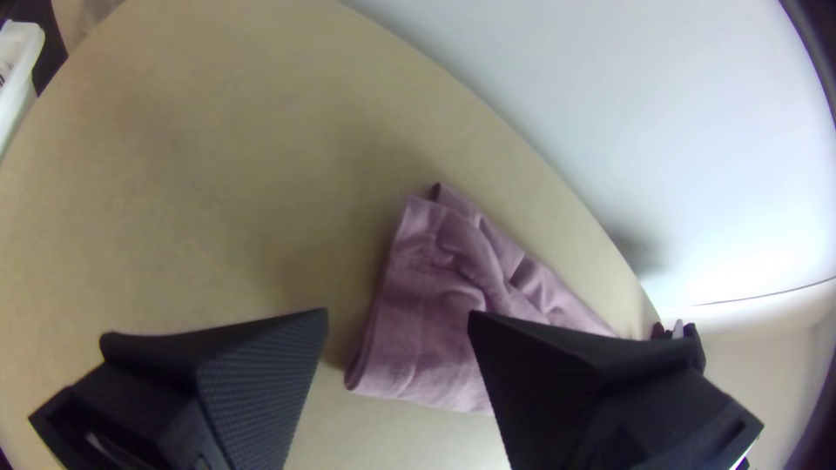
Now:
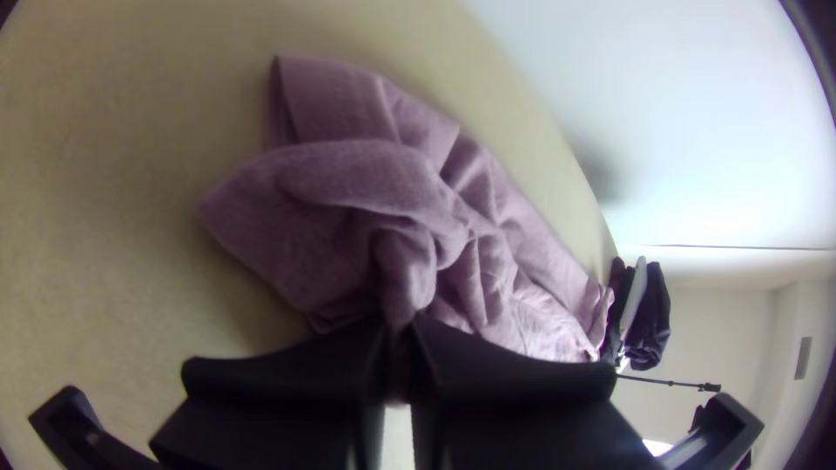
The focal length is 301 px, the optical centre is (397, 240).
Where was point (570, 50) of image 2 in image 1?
[608, 151]
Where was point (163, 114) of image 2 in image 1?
[367, 255]
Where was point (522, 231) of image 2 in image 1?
[564, 314]
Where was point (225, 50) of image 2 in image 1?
[396, 214]
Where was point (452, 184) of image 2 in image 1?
[517, 288]
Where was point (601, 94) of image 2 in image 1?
[635, 182]
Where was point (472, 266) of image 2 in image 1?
hidden
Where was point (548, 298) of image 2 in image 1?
hidden
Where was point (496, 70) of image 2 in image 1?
[549, 192]
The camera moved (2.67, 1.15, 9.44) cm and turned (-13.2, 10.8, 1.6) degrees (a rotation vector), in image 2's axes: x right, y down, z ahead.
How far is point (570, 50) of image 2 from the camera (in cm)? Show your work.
In image 1: (608, 151)
Lens distortion: too large to triangulate
Depth ≈ 27.7 cm
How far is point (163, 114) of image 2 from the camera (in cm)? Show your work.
In image 1: (367, 255)
Lens distortion: too large to triangulate
Depth ≈ 6.9 cm
